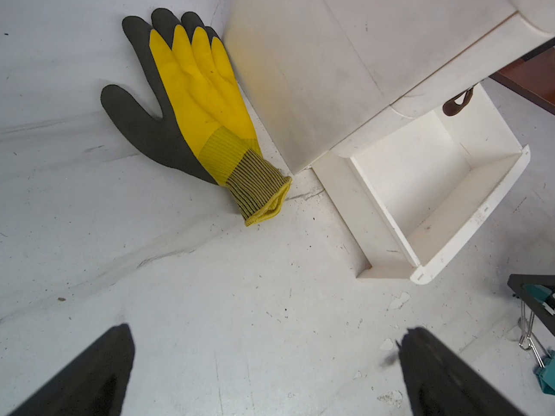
(1) In which direction and by how much should the end effector translate sideways to align with the yellow-and-black work glove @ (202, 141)?
Solution: left by 66 millimetres
(2) how far ahead along the gripper direction is the yellow-and-black work glove
Solution: approx. 199 millimetres
